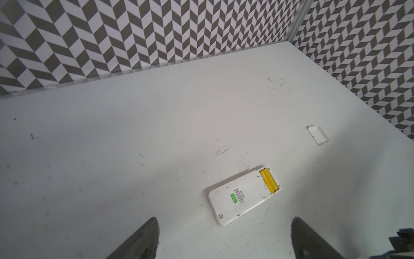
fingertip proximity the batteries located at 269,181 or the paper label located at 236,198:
The paper label
